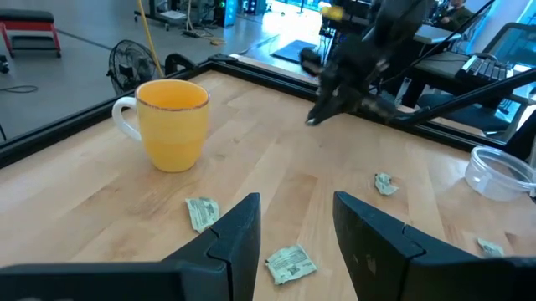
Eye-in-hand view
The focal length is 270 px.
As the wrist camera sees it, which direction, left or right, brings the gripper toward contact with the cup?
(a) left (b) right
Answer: a
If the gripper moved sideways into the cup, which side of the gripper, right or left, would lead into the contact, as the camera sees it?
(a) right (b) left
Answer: b
